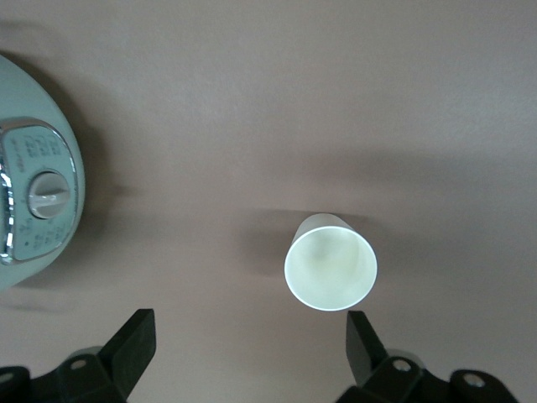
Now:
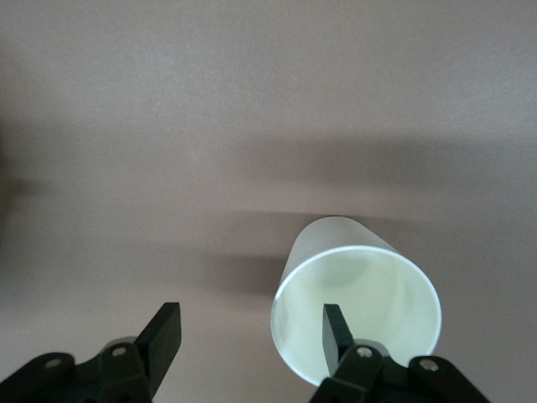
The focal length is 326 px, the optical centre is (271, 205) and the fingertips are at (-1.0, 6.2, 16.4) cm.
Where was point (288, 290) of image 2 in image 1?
[292, 256]
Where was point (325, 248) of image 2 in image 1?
[313, 227]
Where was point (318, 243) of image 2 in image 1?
[310, 226]
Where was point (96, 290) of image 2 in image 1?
[164, 260]
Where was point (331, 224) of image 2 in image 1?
[321, 217]
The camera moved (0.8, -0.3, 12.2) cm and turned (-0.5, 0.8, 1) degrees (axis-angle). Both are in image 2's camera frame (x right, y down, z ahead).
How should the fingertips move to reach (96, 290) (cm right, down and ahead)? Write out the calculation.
Match in image 1: (164, 260)
Lens distortion: small
With the camera's turn undone = (164, 260) rotated by (0.5, -0.8, -1) degrees = (160, 259)
Disparity in x = 160 − 96 = 64 px
Pixels from centre = 160 − 271 = -111 px
Depth = (focal length × move right − pixels from centre × move ahead) / disparity = (326 × 0.8 − (-111) × 12.2) / 64 = (260.8 − (-1354.2)) / 64 = 1615 / 64 = 25.2 cm
Right of the camera ≈ -13.7 cm
Down from the camera ≈ 6.6 cm
Offset = (right, down, depth) − fingertips = (-13.7, 6.6, 25.2) − (-1.0, 6.2, 16.4) = (-12.7, 0.4, 8.8) cm
Between the fingers? no
